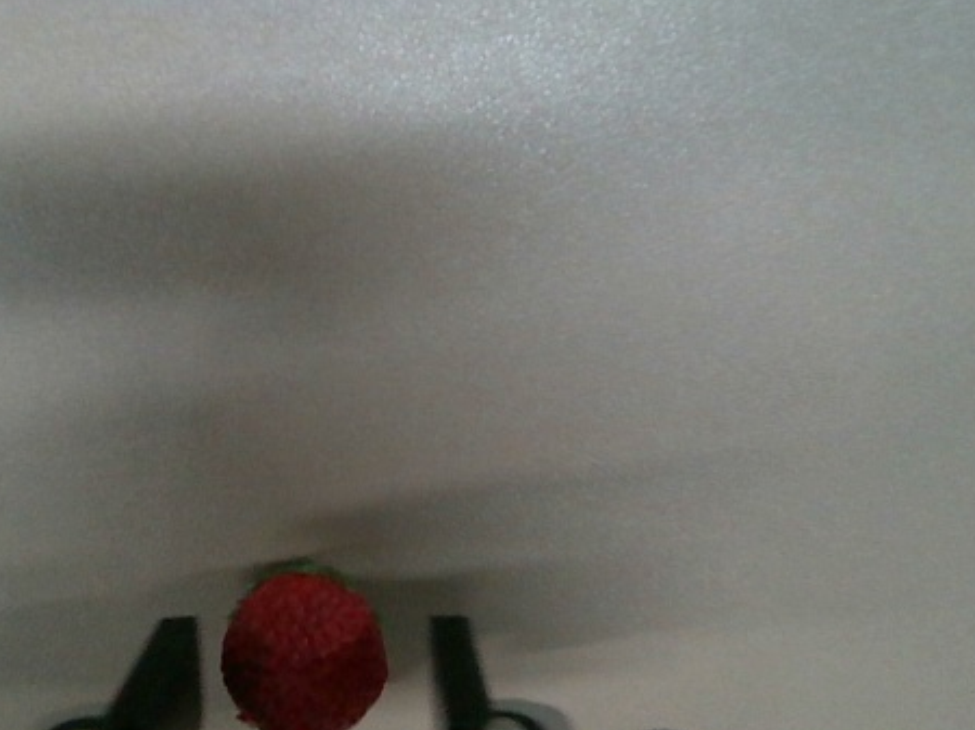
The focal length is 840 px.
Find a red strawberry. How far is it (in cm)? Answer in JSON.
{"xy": [306, 670], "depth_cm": 14.1}
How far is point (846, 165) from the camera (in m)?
0.149
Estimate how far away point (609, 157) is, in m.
0.148
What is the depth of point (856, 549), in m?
0.169
